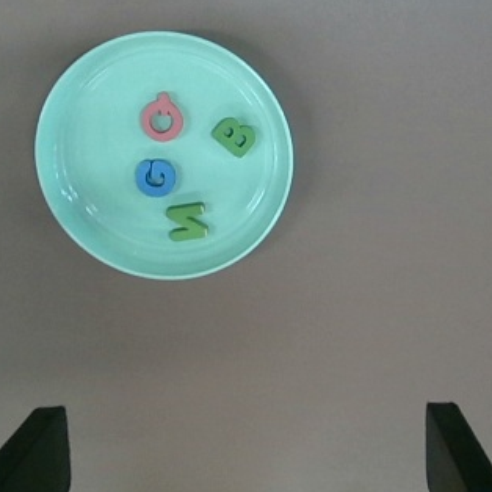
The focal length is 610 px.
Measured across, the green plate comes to 20 cm.
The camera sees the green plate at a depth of 49 cm.
